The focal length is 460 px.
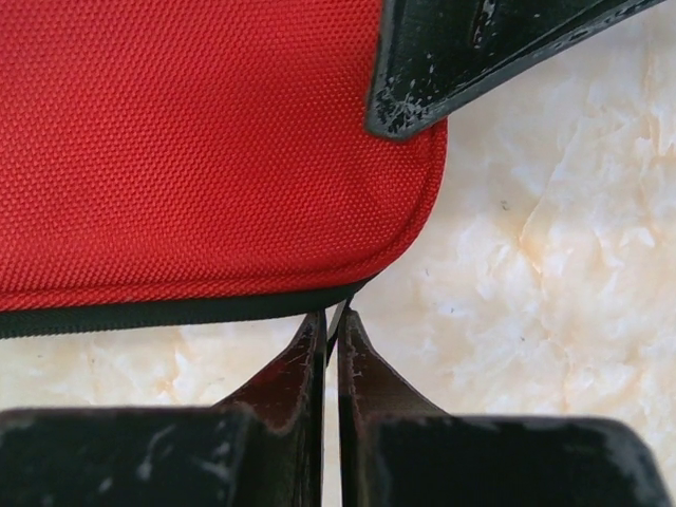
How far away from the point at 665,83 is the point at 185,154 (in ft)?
0.873

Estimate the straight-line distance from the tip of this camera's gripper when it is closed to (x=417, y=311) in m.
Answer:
0.117

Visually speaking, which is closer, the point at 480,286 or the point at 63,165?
the point at 63,165

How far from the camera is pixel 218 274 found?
0.119m

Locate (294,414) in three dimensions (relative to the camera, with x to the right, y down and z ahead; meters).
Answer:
(-0.007, 0.025, 0.070)

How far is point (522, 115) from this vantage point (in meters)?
0.236

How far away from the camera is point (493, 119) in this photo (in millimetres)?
233

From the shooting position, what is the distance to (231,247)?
119 mm

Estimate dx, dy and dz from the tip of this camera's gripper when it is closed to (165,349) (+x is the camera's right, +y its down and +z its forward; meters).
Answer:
(-0.085, 0.027, 0.082)

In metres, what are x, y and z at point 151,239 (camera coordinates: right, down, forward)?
(-0.048, -0.004, 0.117)

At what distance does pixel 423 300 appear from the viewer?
255mm

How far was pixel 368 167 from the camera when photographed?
0.126m

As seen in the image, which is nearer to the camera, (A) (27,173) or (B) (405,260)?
(A) (27,173)

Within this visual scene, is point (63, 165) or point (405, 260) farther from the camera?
point (405, 260)

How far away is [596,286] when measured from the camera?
27.9cm

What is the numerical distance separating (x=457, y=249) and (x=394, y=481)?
8.98 inches

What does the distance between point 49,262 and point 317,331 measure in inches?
2.72

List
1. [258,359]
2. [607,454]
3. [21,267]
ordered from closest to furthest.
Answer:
1. [607,454]
2. [21,267]
3. [258,359]

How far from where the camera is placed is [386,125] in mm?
121

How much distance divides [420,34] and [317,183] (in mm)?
44

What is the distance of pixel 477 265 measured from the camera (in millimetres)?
256

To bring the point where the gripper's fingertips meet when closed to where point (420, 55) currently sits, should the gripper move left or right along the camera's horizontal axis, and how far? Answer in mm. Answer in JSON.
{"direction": "right", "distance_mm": 21}

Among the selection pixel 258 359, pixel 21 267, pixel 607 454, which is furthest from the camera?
pixel 258 359

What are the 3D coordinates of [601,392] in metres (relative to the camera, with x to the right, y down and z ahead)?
(0.180, 0.095, 0.306)

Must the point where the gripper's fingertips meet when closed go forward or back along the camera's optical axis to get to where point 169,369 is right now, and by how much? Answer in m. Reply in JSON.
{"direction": "forward", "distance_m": 0.085}

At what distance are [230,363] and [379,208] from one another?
5.90 inches

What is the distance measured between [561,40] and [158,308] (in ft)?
0.374
